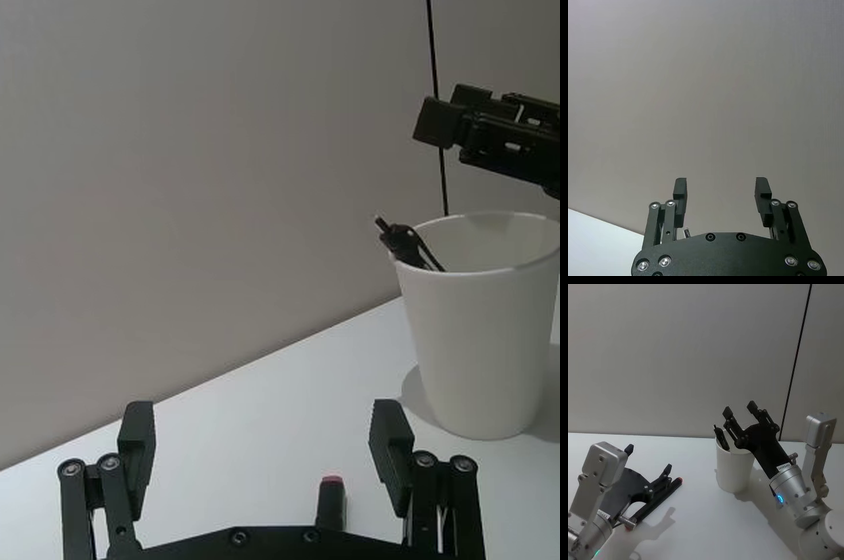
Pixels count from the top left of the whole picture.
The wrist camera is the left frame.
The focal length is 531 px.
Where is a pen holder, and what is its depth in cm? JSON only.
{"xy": [484, 328], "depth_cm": 26.1}
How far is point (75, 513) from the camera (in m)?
0.132
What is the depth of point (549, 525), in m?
0.246
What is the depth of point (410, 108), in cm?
43.8
